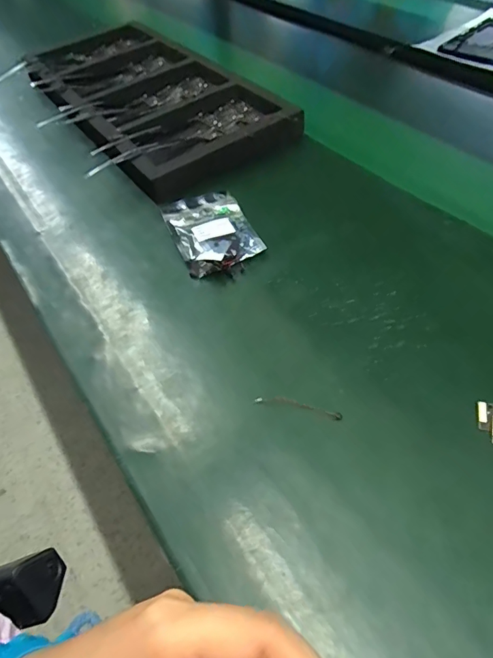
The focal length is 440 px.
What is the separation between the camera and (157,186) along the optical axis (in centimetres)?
49.8

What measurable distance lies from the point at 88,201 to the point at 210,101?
239 millimetres

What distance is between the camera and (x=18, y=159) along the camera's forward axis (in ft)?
2.011

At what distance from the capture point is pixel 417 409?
0.324 m

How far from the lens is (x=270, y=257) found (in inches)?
17.44

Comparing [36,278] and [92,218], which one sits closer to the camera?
[36,278]

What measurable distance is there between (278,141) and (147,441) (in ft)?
1.377

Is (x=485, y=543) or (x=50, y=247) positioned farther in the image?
(x=50, y=247)

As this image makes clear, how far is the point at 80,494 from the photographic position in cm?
104.4

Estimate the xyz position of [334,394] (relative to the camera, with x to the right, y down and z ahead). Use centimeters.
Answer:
(6.8, 5.1, 33.7)

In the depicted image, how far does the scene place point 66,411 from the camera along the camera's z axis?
1.182 m

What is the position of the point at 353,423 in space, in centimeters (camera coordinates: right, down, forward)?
(7.8, 6.9, 32.1)

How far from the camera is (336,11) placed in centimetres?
140.5

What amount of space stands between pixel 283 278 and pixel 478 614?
0.947ft

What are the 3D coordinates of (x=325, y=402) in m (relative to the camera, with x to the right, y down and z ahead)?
(0.060, 0.056, 0.332)

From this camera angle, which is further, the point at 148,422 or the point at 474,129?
the point at 474,129

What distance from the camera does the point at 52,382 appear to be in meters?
1.262

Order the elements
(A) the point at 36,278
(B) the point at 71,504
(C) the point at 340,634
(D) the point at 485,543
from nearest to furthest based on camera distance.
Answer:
(C) the point at 340,634 → (D) the point at 485,543 → (A) the point at 36,278 → (B) the point at 71,504

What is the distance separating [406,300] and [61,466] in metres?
0.987

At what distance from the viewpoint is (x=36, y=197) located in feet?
1.755

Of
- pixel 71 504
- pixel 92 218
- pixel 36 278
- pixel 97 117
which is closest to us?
pixel 36 278

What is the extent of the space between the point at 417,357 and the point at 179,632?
0.874ft

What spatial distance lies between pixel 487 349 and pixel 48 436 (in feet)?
3.578
